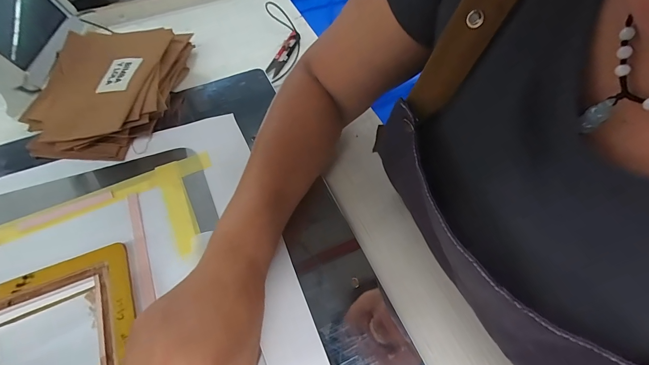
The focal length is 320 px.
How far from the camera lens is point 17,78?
39.5cm

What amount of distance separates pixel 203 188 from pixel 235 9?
0.402m

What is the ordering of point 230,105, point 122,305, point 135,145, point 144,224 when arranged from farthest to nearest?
point 230,105
point 135,145
point 144,224
point 122,305

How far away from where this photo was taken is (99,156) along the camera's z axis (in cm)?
37.6

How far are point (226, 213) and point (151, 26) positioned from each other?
19.18 inches

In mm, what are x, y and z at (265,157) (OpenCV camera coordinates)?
(-55, -24, 301)

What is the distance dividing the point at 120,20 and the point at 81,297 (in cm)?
49.7

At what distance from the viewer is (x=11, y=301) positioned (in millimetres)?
277

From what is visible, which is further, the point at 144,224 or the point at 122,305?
the point at 144,224

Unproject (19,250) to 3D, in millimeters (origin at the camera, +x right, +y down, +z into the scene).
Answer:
(-305, 68, 324)

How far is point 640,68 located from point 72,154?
1.620 ft

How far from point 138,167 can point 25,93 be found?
197 millimetres

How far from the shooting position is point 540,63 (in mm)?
178

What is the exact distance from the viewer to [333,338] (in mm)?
547

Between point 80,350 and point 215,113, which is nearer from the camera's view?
point 80,350

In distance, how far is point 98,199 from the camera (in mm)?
350

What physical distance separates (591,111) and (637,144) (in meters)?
0.025

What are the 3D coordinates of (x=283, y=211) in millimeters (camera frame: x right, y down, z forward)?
(-37, 26, 291)

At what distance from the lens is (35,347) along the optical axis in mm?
277

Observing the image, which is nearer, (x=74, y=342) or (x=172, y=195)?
(x=74, y=342)

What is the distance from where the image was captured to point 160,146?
385 mm

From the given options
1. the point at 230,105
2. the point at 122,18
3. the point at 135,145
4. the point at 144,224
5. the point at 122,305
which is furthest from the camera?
the point at 122,18

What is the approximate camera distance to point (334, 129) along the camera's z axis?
0.349 meters
